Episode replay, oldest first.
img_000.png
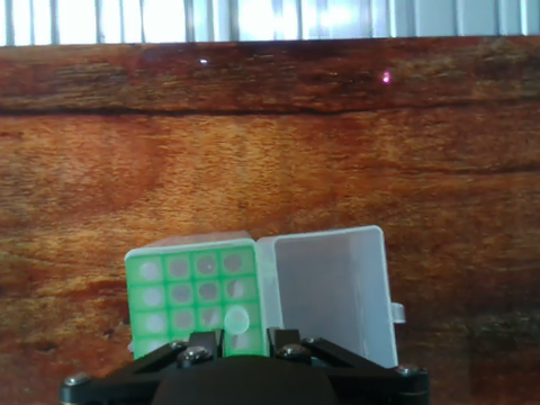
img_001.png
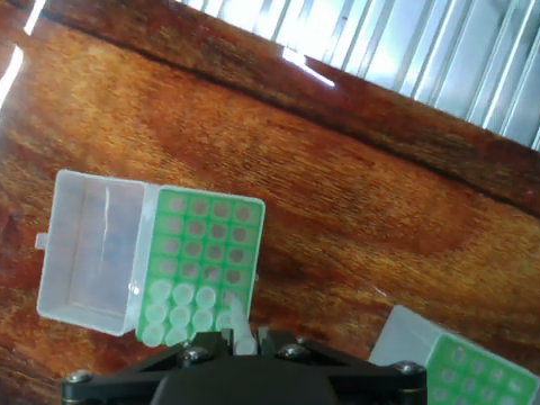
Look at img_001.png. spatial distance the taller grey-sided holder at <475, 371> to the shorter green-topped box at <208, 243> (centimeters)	23.9
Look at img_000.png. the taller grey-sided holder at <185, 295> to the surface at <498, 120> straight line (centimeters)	32.8
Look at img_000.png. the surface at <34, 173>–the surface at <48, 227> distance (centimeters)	5.0
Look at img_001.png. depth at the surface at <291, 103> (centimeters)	53.6
